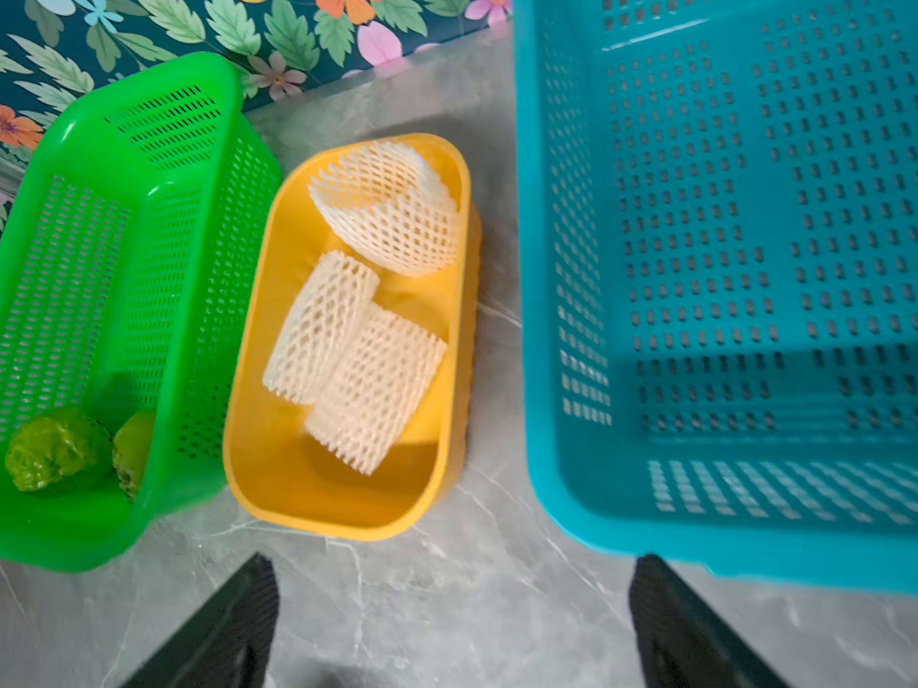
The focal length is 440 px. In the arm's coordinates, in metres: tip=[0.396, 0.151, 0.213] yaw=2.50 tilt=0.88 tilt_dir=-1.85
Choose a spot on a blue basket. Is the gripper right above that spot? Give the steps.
Blue basket: at (788, 106)
Spot straight below the gripper: (571, 528)
Gap right in the picture ≈ 0.152 m
Gap up in the picture ≈ 0.232 m
Picture right, in the arm's axes = (cos(yaw), sin(yaw)) = (cos(2.50), sin(2.50)) = (-0.801, 0.598)
Picture up, in the arm's axes = (-sin(yaw), cos(yaw)) = (-0.598, -0.801)
Move = gap right × picture right + gap up × picture up = 0.152 × (-0.801, 0.598) + 0.232 × (-0.598, -0.801) = (-0.260, -0.095) m
New position = tip + move = (0.396, 0.151) + (-0.260, -0.095) = (0.136, 0.056) m
Distance to move = √((-0.260)² + (-0.095)²) = 0.277 m
Lined up (within 0.02 m)? 0.277 ≥ 0.02, so no
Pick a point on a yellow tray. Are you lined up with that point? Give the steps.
Yellow tray: at (294, 483)
Spot straight below the gripper: (571, 528)
Gap right in the picture ≈ -0.186 m
Gap up in the picture ≈ 0.022 m
Picture right, in the arm's axes = (cos(yaw), sin(yaw)) = (cos(2.50), sin(2.50)) = (-0.801, 0.598)
Picture up, in the arm's axes = (-sin(yaw), cos(yaw)) = (-0.598, -0.801)
Move = gap right × picture right + gap up × picture up = -0.186 × (-0.801, 0.598) + 0.022 × (-0.598, -0.801) = (0.136, -0.129) m
New position = tip + move = (0.396, 0.151) + (0.136, -0.129) = (0.532, 0.022) m
Distance to move = √(0.136² + (-0.129)²) = 0.187 m
Lined up (within 0.02 m)? 0.187 ≥ 0.02, so no
